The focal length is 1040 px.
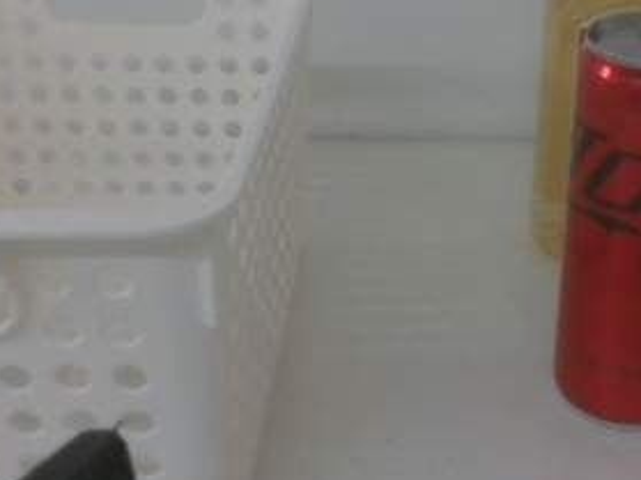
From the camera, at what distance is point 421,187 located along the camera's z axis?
1.915 feet

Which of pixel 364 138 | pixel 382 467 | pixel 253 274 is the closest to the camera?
pixel 253 274

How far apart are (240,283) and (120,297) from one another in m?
0.04

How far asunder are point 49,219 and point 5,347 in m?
0.04

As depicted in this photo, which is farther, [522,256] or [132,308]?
[522,256]

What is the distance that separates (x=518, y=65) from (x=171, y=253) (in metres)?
0.40

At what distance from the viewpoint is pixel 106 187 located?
52.3 centimetres

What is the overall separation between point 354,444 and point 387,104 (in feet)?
0.93

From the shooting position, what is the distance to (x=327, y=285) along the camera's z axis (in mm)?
494

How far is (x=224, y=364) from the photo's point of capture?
28.2 cm

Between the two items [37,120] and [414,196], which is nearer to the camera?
[37,120]

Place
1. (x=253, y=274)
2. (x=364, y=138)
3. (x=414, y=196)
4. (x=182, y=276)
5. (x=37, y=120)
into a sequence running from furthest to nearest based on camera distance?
1. (x=364, y=138)
2. (x=414, y=196)
3. (x=37, y=120)
4. (x=253, y=274)
5. (x=182, y=276)

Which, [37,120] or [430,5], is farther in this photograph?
[430,5]

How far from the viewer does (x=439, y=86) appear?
0.62 m

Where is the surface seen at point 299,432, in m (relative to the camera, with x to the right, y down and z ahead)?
(-0.008, 0.074, 0.402)

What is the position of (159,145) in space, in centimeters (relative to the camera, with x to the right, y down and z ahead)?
(-7.6, -4.5, 50.8)

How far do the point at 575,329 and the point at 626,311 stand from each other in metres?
0.03

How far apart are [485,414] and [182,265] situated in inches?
7.61

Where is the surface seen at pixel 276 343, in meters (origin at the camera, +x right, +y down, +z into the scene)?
(-0.017, 0.042, 0.423)

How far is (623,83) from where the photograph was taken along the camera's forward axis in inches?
12.45

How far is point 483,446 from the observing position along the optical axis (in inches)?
15.35

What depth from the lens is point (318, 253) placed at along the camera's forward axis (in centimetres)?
52.3

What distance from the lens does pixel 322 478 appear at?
14.95 inches
